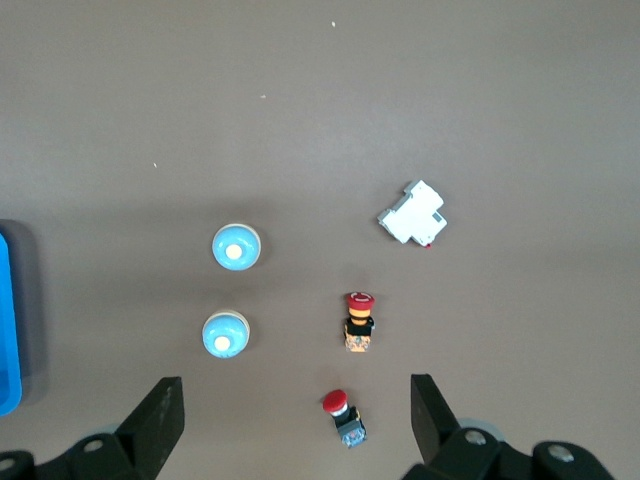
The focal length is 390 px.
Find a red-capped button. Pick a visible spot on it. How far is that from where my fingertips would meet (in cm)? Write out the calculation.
Where the fingertips would meet: at (296, 382), depth ~ 16.4 cm
Red-capped button: at (334, 402), depth ~ 55.3 cm
Ahead = object depth - fingertip depth = 55.3 - 16.4 = 38.9 cm
Right of the fingertips ~ 2.8 cm
Down from the fingertips ~ 17.1 cm
Total distance = sqrt(ahead**2 + right**2 + down**2) = sqrt(38.9**2 + 2.8**2 + 17.1**2) = 42.6 cm
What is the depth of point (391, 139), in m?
0.519
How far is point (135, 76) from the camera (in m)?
0.486
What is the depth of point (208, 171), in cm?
51.1
